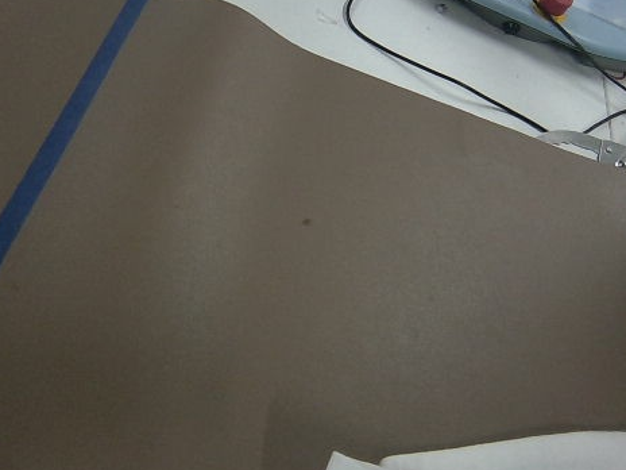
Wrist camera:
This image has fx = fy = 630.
Prompt: Looking at this photo, what's the depth of pixel 18,219? (in cm)
Response: 25.6

Prompt: Say whether pixel 329,237 is located less than 40 cm from the camera that shot this.
Response: Yes.

Prompt: From where the camera stands, is pixel 340,332 or pixel 151,459 closer?
Response: pixel 151,459

Prompt: what depth is pixel 537,124 at
(in cm)
Response: 57.0

Prompt: How far from the camera would you say pixel 391,466 is? (in cm)
Response: 25.3

Prompt: What's the camera's distance to pixel 510,142? (in cm)
Response: 37.9

